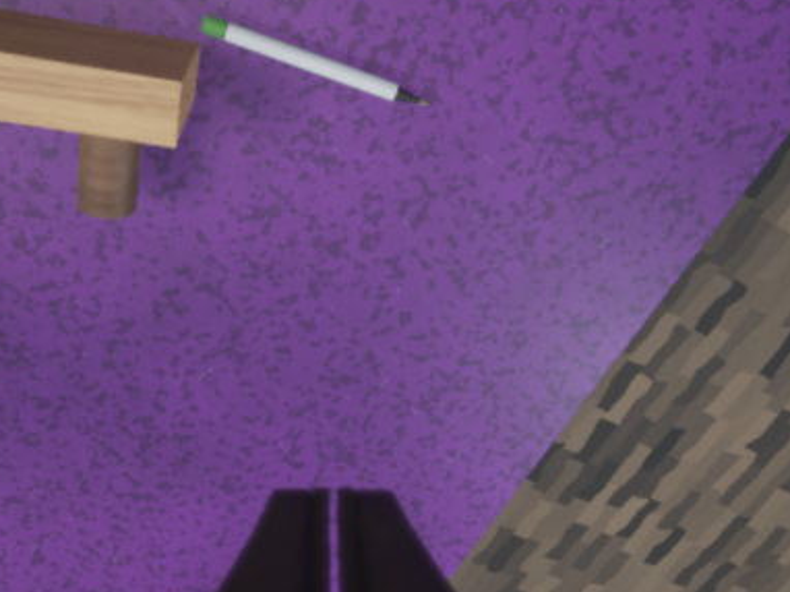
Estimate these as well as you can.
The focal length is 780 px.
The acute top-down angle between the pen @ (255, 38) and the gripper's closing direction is 19°.
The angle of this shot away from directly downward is 31°.
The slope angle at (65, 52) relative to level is 89°.
